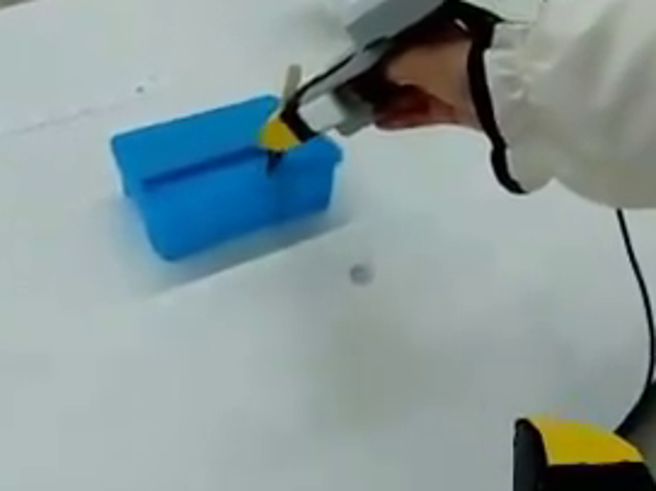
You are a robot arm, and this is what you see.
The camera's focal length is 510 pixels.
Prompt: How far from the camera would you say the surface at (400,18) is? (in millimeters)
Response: 258mm

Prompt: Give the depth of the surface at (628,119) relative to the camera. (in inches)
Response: 8.3in

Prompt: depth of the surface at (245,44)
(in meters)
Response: 0.692m

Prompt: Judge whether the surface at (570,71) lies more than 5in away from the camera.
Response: yes

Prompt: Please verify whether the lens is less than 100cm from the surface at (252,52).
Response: yes

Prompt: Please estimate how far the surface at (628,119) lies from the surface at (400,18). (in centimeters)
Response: 13.3cm

